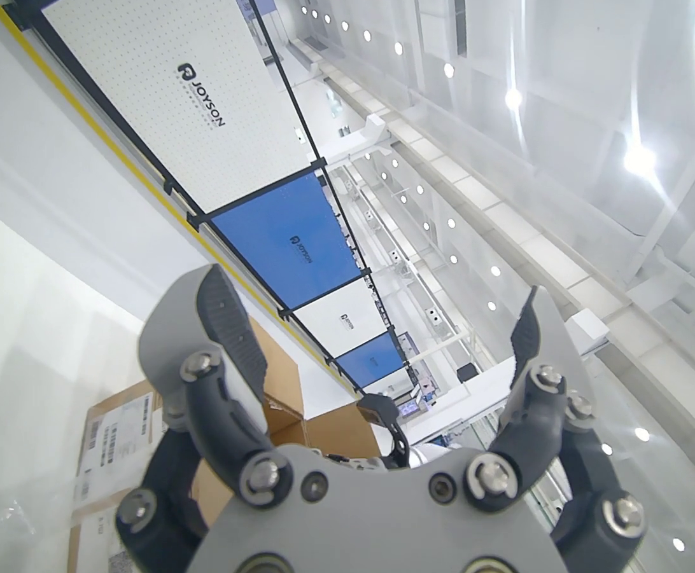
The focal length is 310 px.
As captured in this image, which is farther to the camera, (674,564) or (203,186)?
(674,564)

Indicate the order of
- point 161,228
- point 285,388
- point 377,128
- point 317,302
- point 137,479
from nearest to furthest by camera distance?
point 137,479 → point 285,388 → point 161,228 → point 317,302 → point 377,128

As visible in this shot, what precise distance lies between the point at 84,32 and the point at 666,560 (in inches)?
365.01

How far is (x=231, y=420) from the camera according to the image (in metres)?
0.076

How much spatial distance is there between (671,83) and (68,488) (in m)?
5.426

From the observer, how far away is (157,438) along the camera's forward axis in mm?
338

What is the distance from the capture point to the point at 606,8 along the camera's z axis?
296.1 centimetres

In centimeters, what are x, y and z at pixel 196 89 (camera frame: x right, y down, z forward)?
(-96.0, -123.8, 190.1)

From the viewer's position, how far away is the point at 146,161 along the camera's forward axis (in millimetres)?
2176

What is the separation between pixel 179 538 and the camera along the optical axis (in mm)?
70

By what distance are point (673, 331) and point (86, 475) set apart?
6.225 m

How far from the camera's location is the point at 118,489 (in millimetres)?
322

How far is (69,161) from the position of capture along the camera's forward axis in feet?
4.900

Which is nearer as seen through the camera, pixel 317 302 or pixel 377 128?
pixel 317 302

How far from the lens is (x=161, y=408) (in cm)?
35.8

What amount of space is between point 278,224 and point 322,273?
2.514 feet

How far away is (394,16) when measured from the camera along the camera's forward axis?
591.6cm

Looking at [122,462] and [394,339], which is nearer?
[122,462]

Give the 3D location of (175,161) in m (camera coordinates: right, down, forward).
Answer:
(-1.208, -0.877, 2.172)

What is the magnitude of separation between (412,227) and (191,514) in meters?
7.831

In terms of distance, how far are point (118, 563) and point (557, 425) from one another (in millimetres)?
405

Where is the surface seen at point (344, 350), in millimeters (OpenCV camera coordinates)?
(-32, 922, 4423)

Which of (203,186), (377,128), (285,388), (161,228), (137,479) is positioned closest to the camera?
(137,479)
